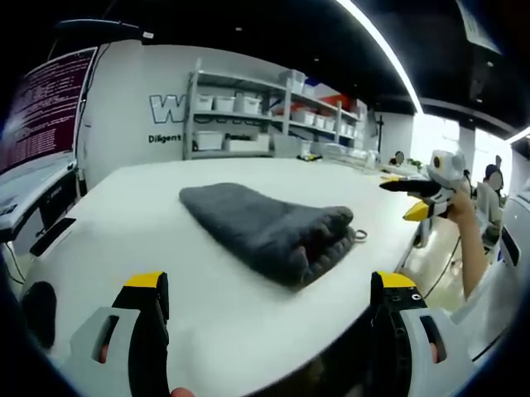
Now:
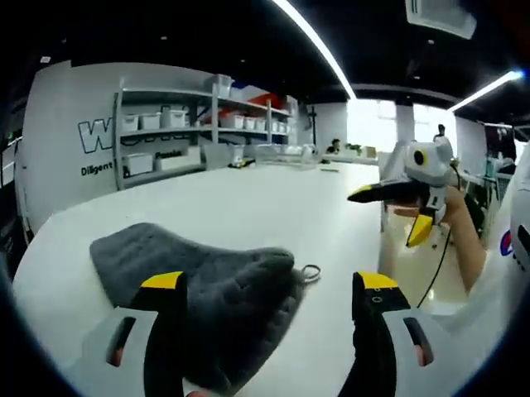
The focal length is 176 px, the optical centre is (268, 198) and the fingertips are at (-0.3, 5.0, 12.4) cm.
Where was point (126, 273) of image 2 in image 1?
[224, 211]
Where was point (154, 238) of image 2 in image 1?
[247, 192]
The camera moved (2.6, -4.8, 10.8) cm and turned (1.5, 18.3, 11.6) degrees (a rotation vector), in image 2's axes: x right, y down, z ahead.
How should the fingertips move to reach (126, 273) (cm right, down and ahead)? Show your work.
In image 1: (224, 211)
Lens distortion: too large to triangulate
Depth ≈ 15.9 cm
Right of the camera ≈ -18.8 cm
Down from the camera ≈ 10.0 cm
From the fingertips = (right, down, depth) − fingertips = (-18.8, 10.0, 15.9) − (-0.3, 5.0, 12.4) = (-18.5, 5.0, 3.5) cm
If I closed now, would that point be between the fingertips? no
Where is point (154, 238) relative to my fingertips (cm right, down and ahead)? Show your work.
In image 1: (247, 192)
Lens distortion: too large to triangulate
Depth ≈ 25.0 cm
Right of the camera ≈ -19.6 cm
Down from the camera ≈ 7.0 cm
From the fingertips = (right, down, depth) − fingertips = (-19.6, 7.0, 25.0) − (-0.3, 5.0, 12.4) = (-19.3, 2.0, 12.6) cm
If I closed now, would that point be between the fingertips? no
